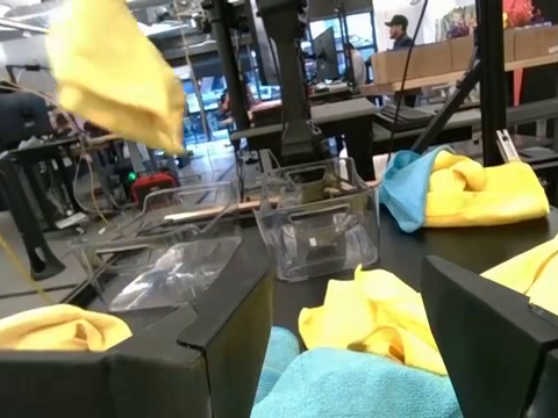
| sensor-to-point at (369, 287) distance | 0.326 m |
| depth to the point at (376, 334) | 0.276 m |
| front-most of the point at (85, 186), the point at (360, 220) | the point at (360, 220) |
